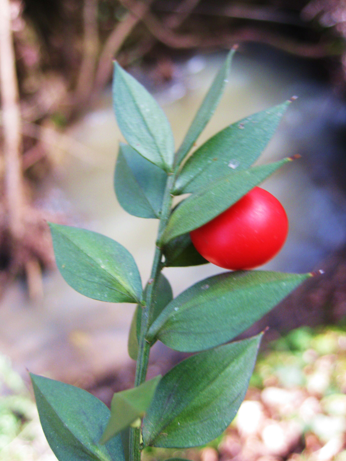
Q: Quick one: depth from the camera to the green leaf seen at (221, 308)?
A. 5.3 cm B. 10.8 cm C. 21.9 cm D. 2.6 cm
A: A
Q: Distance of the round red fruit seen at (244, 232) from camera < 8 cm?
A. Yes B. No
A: A
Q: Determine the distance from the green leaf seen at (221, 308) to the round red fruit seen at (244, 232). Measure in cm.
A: 1.0 cm
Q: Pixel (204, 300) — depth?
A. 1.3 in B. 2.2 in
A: B
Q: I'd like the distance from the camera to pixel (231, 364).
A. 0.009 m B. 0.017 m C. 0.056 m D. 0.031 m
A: C
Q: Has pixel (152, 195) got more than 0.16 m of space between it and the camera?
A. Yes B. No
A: B
